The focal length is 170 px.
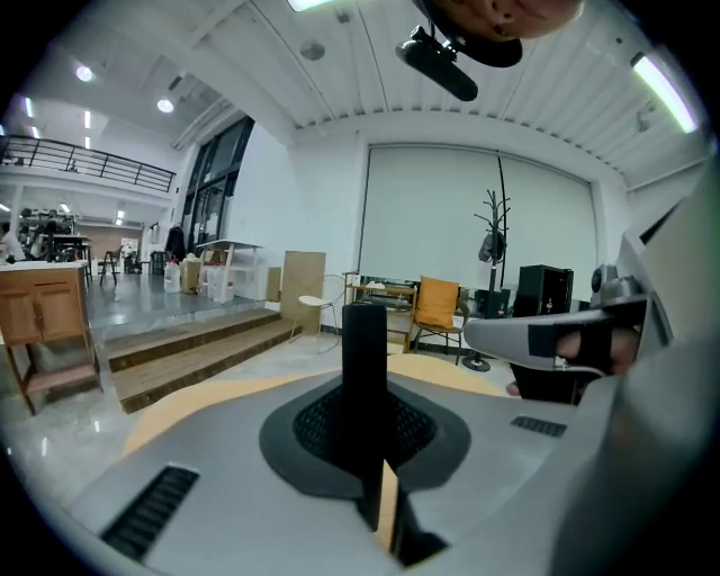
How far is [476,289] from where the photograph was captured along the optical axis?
1.813 m

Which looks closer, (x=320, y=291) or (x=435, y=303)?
(x=435, y=303)

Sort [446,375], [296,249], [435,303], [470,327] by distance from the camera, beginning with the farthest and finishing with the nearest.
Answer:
[296,249]
[435,303]
[446,375]
[470,327]

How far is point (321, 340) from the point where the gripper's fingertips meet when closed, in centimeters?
186.6

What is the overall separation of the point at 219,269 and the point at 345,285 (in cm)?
164.4

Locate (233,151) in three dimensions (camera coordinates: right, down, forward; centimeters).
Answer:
(-299.8, -330.7, 284.0)

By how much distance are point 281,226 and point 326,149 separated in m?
1.260

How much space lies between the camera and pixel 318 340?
1.842m

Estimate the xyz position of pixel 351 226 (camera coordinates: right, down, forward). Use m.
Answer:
(-0.083, -0.729, 1.915)

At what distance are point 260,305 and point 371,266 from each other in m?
1.592

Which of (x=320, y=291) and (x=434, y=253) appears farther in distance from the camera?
(x=320, y=291)

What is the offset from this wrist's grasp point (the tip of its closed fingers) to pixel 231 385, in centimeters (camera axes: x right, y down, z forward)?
(-36.1, 21.5, 25.9)

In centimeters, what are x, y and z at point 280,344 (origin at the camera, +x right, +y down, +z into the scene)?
(-79.3, 57.1, 159.8)

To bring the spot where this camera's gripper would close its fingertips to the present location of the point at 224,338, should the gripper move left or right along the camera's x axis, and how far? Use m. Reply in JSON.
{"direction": "left", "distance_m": 1.241}

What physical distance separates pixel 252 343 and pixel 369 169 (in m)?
2.430

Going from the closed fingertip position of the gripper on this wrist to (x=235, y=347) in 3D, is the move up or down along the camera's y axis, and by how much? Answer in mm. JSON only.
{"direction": "down", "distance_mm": 434}

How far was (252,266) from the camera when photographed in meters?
2.044

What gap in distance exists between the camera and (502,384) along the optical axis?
1.073 m

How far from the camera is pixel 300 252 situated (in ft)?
6.885

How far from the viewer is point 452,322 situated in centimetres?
146.4

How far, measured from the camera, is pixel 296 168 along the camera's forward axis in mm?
2068

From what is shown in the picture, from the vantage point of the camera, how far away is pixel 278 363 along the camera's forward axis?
4.119 ft

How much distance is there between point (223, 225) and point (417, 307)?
13.556 ft

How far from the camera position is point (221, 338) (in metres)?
1.265

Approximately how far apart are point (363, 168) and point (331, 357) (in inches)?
87.55

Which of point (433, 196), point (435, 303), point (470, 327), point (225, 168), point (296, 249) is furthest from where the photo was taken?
point (225, 168)
